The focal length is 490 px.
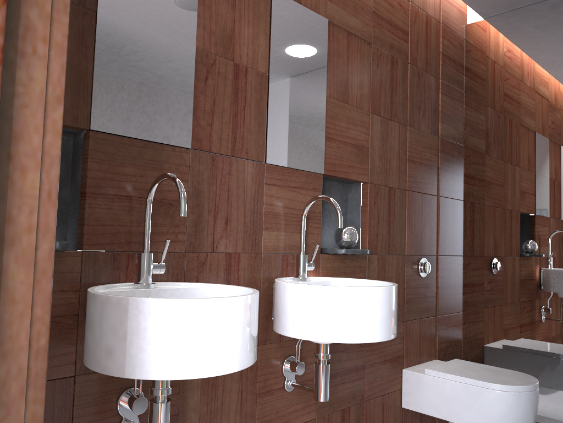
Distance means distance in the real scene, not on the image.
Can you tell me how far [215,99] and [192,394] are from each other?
0.92 metres

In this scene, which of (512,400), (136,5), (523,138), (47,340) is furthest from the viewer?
(523,138)

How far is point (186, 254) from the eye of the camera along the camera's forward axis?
4.88 feet

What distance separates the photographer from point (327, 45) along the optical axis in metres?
2.00

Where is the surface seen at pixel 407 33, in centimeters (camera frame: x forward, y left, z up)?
(244, -63, 89)

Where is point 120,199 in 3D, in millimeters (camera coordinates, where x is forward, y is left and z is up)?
(1340, 444, 32)

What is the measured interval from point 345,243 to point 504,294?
1.17 m

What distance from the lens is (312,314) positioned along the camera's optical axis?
147 cm

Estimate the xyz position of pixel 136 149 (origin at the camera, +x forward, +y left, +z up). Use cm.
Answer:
(138, 41, 17)

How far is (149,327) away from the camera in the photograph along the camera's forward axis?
3.31 ft

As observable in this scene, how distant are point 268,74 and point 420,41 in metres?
1.15

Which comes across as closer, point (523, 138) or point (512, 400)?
point (512, 400)

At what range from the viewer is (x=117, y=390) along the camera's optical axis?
1321mm

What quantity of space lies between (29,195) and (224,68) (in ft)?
3.77

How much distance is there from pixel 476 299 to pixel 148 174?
6.79 feet

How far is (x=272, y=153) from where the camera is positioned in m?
1.75

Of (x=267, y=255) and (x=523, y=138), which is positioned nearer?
(x=267, y=255)

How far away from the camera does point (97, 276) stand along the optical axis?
1289 mm

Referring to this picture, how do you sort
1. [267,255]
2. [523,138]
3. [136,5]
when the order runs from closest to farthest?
1. [136,5]
2. [267,255]
3. [523,138]

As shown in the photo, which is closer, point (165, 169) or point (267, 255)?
point (165, 169)

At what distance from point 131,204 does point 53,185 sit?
80cm

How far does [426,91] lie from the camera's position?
2554 mm

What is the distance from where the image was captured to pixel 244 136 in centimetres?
166
